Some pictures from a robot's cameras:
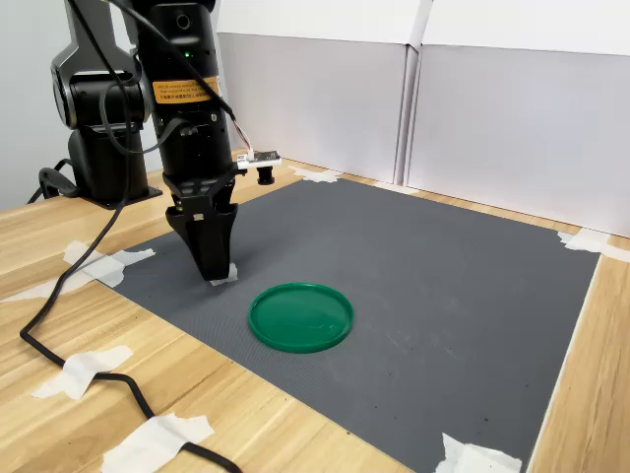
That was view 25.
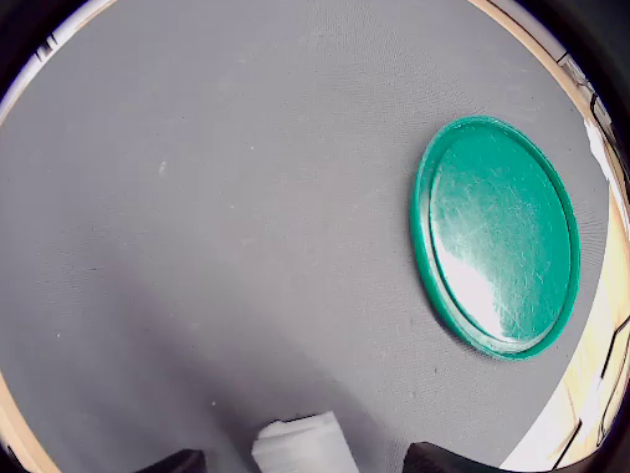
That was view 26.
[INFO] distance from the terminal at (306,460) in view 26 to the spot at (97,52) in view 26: 0.203 m
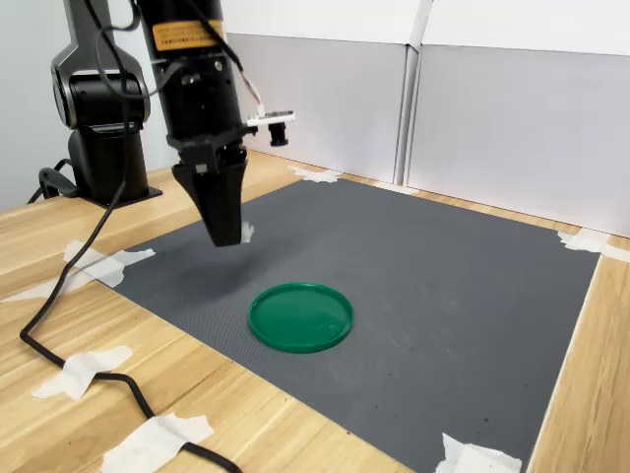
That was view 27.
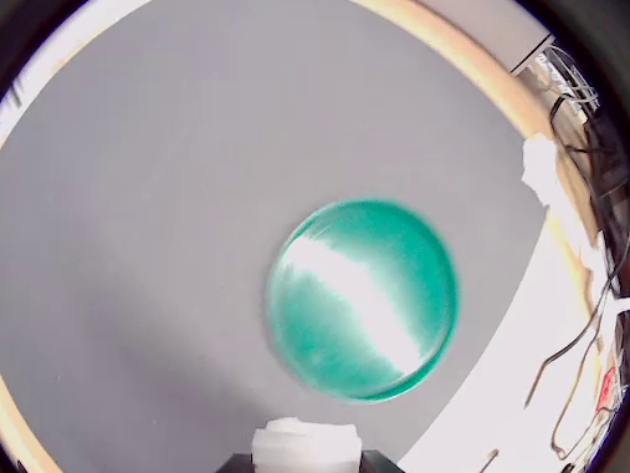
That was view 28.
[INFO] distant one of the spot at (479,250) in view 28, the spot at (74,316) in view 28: The spot at (479,250) in view 28
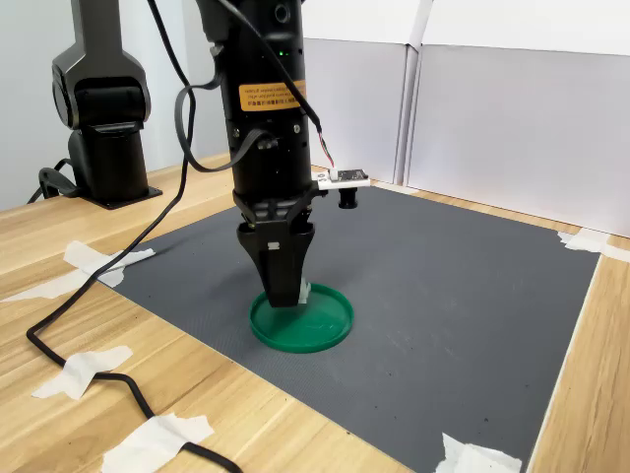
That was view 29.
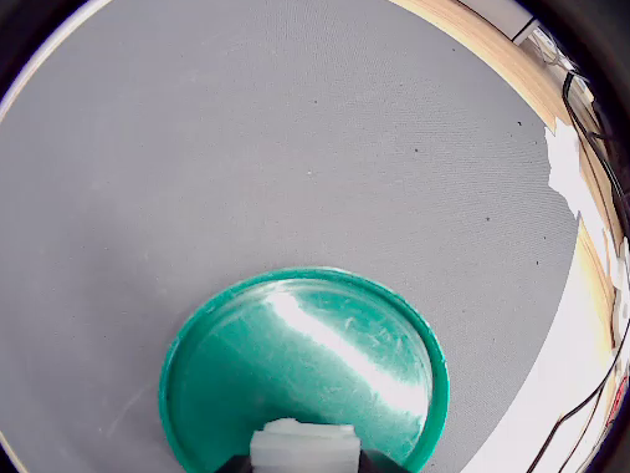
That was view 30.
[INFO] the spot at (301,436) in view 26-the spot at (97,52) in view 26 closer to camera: The spot at (301,436) in view 26
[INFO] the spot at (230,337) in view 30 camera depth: 0.090 m
